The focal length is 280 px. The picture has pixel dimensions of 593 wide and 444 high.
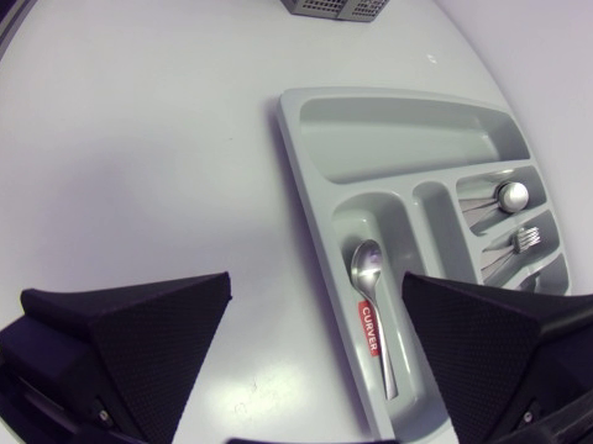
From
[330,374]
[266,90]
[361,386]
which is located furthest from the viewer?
[266,90]

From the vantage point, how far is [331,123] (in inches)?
9.03

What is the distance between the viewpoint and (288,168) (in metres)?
0.210

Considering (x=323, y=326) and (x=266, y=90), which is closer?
(x=323, y=326)

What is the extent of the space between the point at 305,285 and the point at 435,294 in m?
0.116

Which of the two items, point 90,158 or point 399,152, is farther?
point 399,152

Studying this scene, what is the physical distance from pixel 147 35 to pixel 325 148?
21.2 cm

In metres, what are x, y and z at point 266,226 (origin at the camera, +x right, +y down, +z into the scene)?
(-0.021, 0.003, 0.192)

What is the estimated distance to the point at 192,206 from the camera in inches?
7.01

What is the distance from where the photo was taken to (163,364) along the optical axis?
0.067 meters

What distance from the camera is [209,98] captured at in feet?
0.672

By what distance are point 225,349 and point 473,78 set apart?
58.2 cm

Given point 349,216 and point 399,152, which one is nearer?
point 349,216

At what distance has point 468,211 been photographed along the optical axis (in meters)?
0.266

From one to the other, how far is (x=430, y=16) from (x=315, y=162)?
0.551 meters

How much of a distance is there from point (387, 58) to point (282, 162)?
0.236m

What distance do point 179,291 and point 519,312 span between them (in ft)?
0.290

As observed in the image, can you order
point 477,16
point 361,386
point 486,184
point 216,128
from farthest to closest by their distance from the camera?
point 477,16
point 486,184
point 216,128
point 361,386

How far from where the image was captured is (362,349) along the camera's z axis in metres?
0.155

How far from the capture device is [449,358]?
0.072 m

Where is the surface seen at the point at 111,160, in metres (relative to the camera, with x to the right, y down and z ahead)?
(-0.132, -0.041, 0.165)

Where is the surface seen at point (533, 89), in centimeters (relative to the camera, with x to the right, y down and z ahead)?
(51.1, -28.6, 39.7)

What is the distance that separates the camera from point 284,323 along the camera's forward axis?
0.580ft
